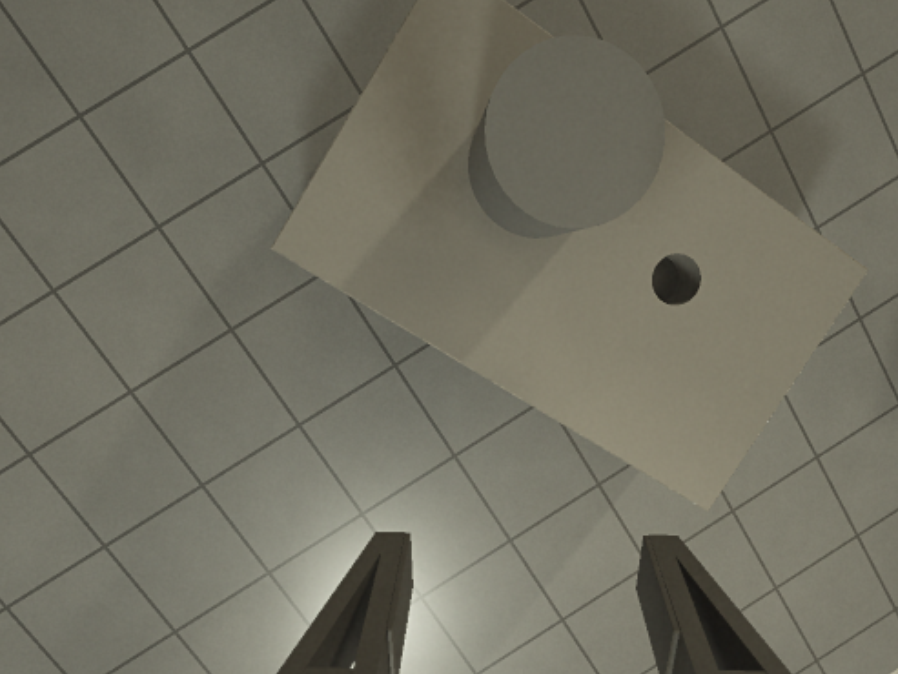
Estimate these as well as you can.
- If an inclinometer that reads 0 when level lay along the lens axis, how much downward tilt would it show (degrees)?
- 84 degrees
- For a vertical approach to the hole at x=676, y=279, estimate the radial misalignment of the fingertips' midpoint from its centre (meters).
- 0.07 meters
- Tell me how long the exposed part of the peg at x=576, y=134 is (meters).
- 0.04 meters
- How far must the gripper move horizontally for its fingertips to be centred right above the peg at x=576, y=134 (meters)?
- 0.07 meters
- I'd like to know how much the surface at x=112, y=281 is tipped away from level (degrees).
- 0 degrees
